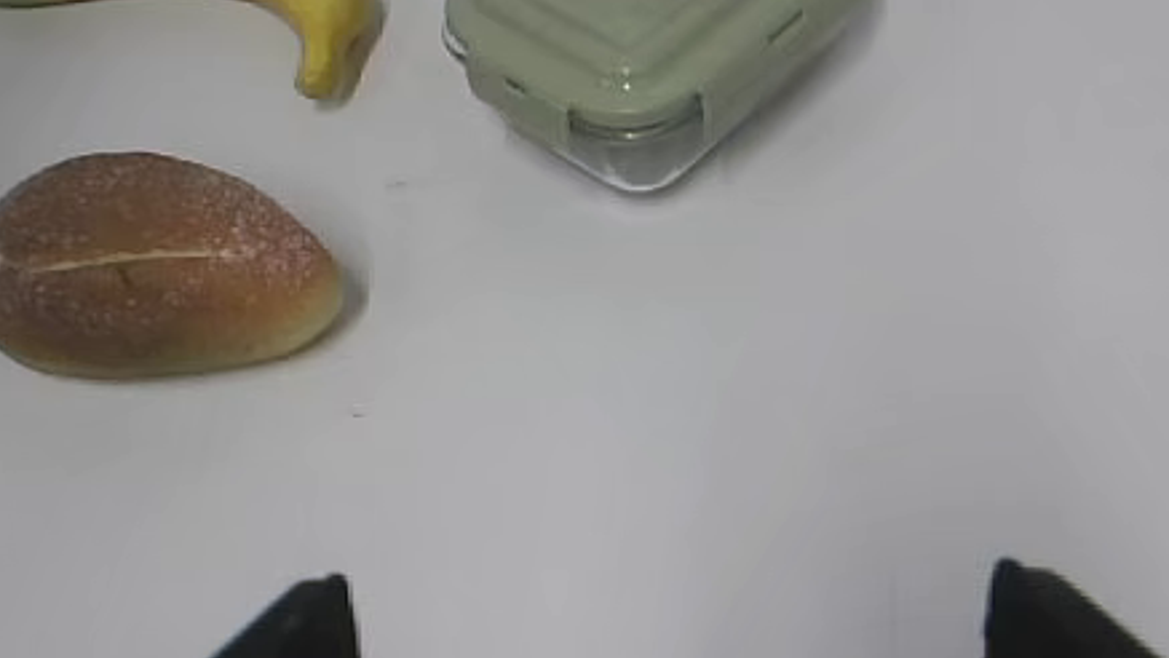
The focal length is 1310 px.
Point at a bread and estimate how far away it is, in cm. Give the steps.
Position in the image: (129, 266)
Endpoints: (152, 156), (152, 375)
Apparent span = 375 - 156 = 219 px
Actual span: about 6.6 cm
Depth = focal length * actual span / apparent span = 1310 * 6.6 / 219 = 39.5 cm
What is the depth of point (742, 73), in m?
0.417
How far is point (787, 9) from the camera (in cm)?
42.4
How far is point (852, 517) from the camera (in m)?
0.375
